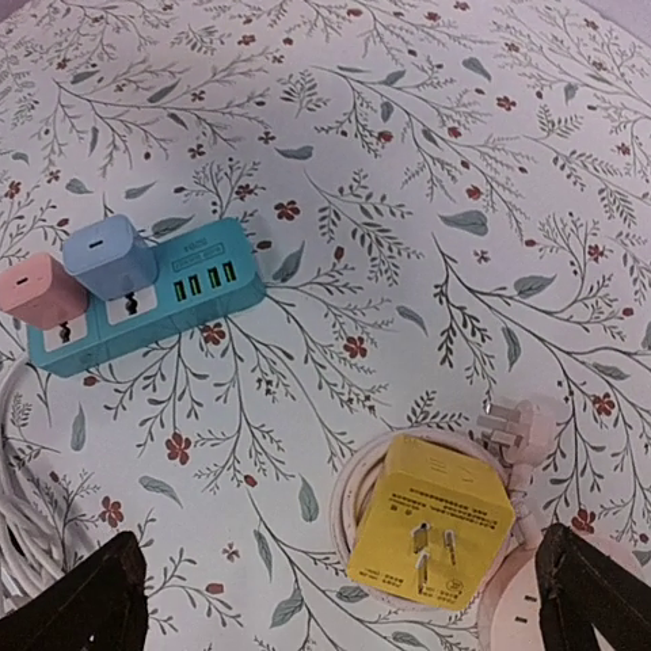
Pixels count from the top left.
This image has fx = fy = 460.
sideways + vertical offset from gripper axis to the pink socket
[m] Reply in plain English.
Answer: It needs 0.163 m left and 0.011 m up.
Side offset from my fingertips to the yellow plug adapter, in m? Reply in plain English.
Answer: 0.042 m right to line up with the yellow plug adapter.
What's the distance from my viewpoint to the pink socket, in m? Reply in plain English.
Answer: The depth is 0.217 m.
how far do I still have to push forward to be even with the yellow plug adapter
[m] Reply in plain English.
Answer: That'd be 0.065 m.
